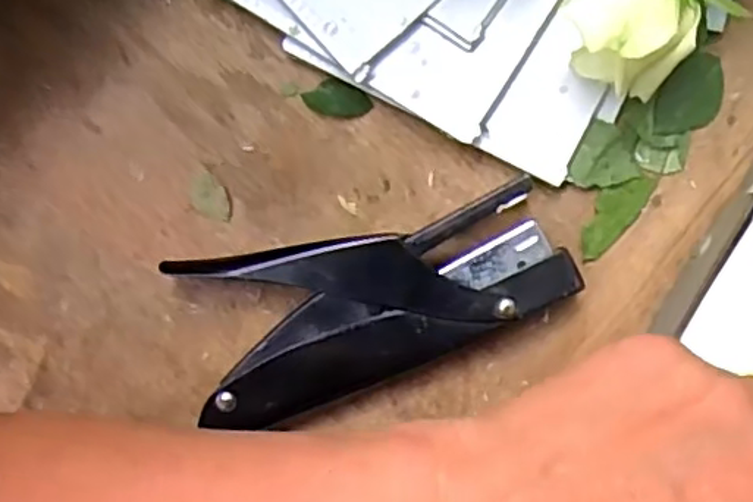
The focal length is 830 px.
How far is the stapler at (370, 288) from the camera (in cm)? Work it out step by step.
Edge pixels: (228, 372), (583, 287)
True size ~ 13.9 cm
Apparent size = sqrt((583 - 228)**2 + (372 - 287)**2) = 365 px
Distance = focal length * true size / apparent size = 830 * 13.9 / 365 = 31.6 cm
